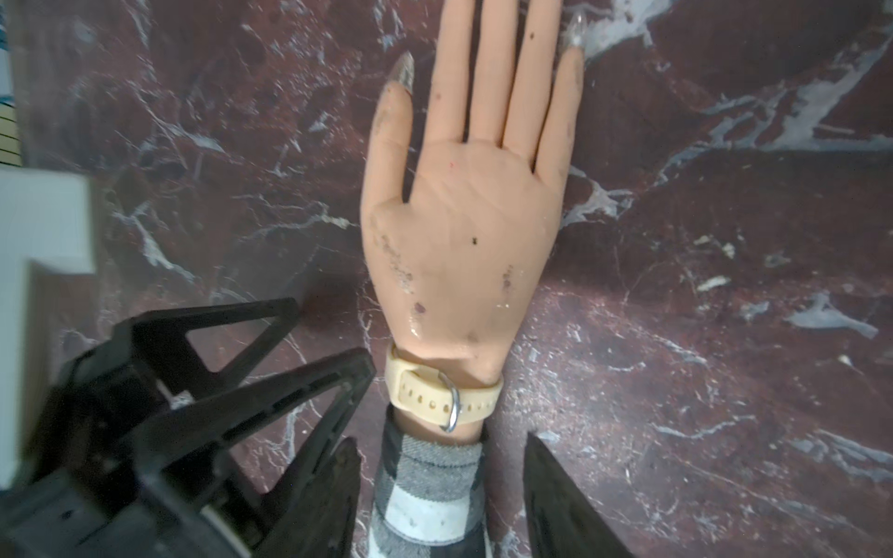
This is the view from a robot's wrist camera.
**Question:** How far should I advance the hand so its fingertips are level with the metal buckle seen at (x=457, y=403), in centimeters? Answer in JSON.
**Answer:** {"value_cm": 3.5}

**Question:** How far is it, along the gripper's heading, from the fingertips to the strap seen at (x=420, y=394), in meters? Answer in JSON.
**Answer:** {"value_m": 0.038}

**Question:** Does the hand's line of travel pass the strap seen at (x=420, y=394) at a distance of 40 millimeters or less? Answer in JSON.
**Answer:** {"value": true}

